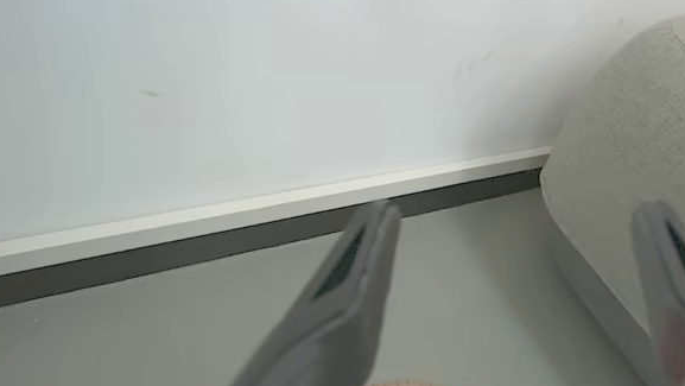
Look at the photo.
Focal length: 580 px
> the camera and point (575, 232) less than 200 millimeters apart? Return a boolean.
False
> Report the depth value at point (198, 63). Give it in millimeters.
Approximately 480 millimeters
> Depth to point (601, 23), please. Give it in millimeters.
Approximately 606 millimeters
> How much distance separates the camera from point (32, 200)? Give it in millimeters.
Approximately 514 millimeters
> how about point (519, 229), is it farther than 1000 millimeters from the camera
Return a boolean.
False
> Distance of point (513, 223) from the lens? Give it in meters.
Approximately 0.719 meters
